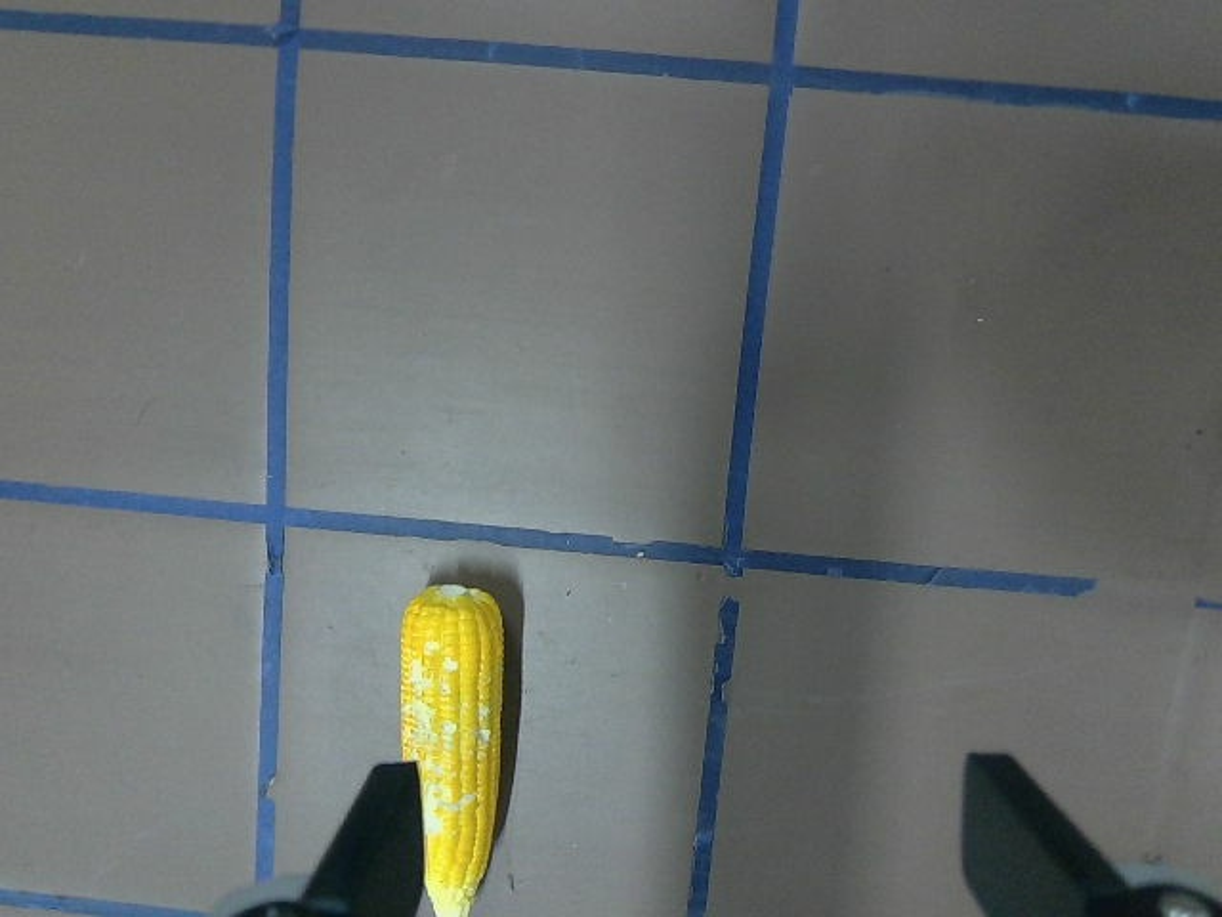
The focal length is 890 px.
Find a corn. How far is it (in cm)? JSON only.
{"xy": [451, 682], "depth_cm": 42.0}
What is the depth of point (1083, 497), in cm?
44.6
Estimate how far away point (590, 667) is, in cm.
46.8
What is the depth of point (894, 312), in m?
0.44
